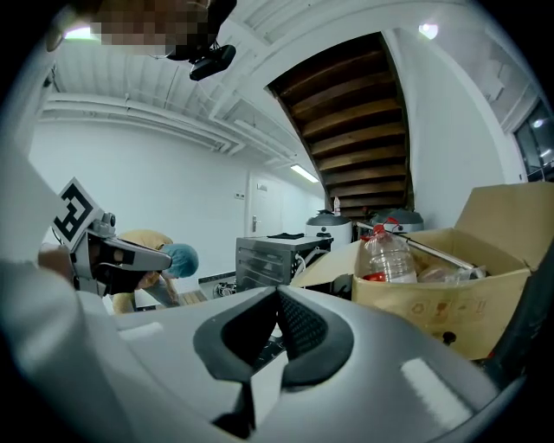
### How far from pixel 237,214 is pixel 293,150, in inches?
64.3 in

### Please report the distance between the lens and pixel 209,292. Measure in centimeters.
161.9 cm

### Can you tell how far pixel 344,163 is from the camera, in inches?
62.3 in

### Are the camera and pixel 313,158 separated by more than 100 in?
no

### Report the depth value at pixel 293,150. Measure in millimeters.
2366 mm

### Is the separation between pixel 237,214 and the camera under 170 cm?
no

